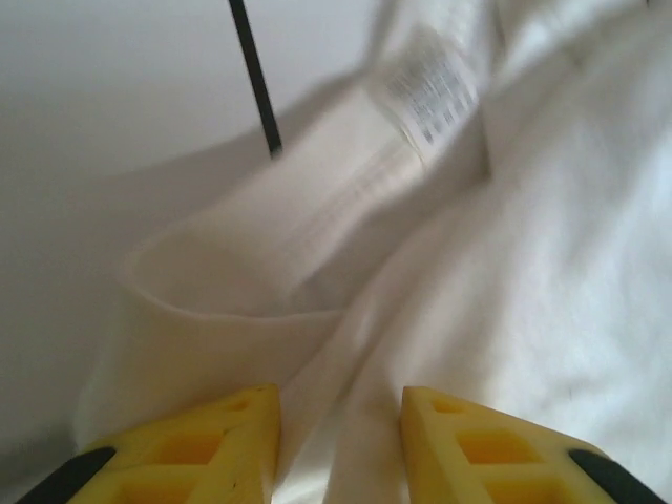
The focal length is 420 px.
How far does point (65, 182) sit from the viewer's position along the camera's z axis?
82mm

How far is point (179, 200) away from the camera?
0.092 meters

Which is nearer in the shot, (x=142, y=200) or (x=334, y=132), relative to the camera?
(x=142, y=200)

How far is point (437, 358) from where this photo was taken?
0.420 feet

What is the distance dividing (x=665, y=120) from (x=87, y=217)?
0.761 feet

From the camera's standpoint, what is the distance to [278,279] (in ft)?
0.357

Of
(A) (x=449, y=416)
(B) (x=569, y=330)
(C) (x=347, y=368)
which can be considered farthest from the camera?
(B) (x=569, y=330)

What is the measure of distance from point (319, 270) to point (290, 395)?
34mm

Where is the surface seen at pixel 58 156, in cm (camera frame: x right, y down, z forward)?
(-5.5, -1.9, 8.2)

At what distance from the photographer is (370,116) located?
0.382 ft

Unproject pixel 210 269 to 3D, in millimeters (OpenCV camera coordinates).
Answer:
(-29, 4, 99)

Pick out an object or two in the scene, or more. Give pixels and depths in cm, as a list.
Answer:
- off-white t-shirt (546, 273): 15.5 cm
- white sewn-in care label (428, 92): 12.8 cm

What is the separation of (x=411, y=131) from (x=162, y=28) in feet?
0.238

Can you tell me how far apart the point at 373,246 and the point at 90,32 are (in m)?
0.086

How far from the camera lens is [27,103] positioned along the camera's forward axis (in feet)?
0.261

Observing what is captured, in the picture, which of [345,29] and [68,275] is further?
[345,29]

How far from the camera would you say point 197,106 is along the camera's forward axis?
94 millimetres

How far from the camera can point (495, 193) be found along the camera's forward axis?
0.150 meters
